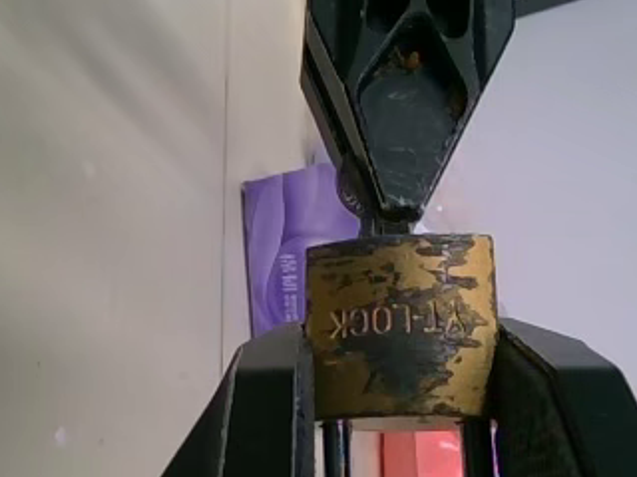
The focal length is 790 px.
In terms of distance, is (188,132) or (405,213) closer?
(405,213)

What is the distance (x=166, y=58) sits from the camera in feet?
1.047

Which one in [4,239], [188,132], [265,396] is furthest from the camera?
[188,132]

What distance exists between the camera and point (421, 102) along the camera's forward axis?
107 mm

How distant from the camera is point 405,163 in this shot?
4.17 inches

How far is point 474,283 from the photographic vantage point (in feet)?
0.321

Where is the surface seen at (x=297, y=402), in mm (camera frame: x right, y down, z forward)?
(-2, 17, 80)

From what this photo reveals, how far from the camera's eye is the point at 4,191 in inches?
7.60

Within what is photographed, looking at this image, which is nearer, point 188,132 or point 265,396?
point 265,396

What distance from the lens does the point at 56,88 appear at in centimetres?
23.2

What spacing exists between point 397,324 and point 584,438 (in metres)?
0.030

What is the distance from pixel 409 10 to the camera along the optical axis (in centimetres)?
10.6

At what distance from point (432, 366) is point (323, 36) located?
0.154 feet

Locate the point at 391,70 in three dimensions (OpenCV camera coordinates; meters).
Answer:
(0.010, -0.022, 0.108)

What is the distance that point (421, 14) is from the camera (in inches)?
4.18

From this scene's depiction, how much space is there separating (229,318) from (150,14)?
0.127 metres

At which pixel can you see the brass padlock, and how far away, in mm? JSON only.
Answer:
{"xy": [403, 328], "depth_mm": 95}

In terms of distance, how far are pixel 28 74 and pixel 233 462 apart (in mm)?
179
